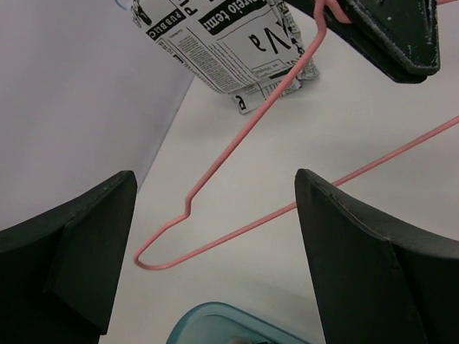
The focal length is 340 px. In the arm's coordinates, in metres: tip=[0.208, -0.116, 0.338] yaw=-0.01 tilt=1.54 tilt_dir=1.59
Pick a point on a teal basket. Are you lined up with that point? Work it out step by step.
Teal basket: pixel (213, 322)
Going straight down, the gripper lands at: (423, 303)
Gap right in the image ≈ -0.215 m
Gap up in the image ≈ -0.005 m
Image right, in the arm's axes = (cos(yaw), sin(yaw)) = (cos(-0.01), sin(-0.01)) = (1.000, -0.010)
Image up, in the arm's axes = (-sin(yaw), cos(yaw)) = (0.010, 1.000)
Move = gap right × image right + gap up × image up = -0.215 × (1.000, -0.010) + (-0.005) × (0.010, 1.000) = (-0.215, -0.003) m
New position = tip + move = (0.208, -0.116) + (-0.215, -0.003) = (-0.007, -0.119) m
Distance to move = √((-0.215)² + (-0.003)²) = 0.215 m
Lined up (within 0.02 m)? 0.215 ≥ 0.02, so no
